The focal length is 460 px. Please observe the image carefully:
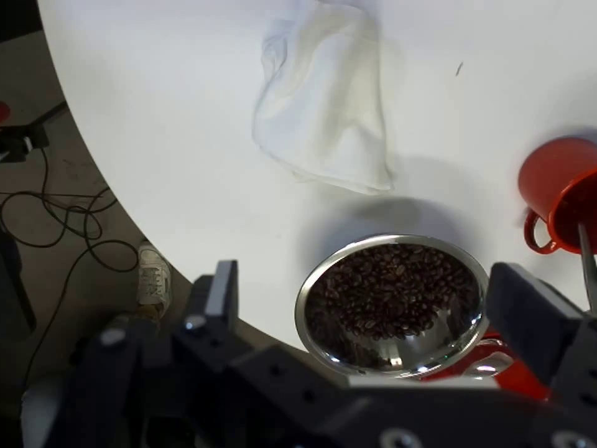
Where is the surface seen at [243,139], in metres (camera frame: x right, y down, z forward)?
(-0.057, -0.088, 0.468)

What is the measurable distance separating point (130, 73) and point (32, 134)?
4.69 inches

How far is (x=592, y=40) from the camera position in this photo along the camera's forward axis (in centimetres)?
43.1

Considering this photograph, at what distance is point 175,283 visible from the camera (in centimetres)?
158.1

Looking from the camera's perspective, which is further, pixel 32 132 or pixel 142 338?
pixel 32 132

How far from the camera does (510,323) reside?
0.150 meters

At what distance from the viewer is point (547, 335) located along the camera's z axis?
133 millimetres

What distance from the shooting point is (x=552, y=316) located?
131 mm

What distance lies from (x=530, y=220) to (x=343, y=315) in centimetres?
23.4

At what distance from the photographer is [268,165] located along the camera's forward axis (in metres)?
0.485

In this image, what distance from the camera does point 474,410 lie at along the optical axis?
3.61 inches

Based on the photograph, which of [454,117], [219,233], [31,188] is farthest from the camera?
[31,188]

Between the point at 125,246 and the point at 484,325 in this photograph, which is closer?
the point at 484,325

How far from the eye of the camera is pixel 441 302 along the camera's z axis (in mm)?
518

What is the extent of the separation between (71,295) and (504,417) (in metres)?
1.771

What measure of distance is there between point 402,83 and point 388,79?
0.014 metres

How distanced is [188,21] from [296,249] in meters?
0.269

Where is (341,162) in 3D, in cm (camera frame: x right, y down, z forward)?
(4.1, -5.9, 43.9)

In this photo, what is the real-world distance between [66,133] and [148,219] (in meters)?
0.987

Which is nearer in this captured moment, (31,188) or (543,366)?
(543,366)

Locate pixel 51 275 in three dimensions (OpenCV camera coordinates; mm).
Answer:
(-873, 184, 1574)

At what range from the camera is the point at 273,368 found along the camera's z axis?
9.1 centimetres

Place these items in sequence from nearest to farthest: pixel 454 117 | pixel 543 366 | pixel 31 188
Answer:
pixel 543 366 < pixel 454 117 < pixel 31 188
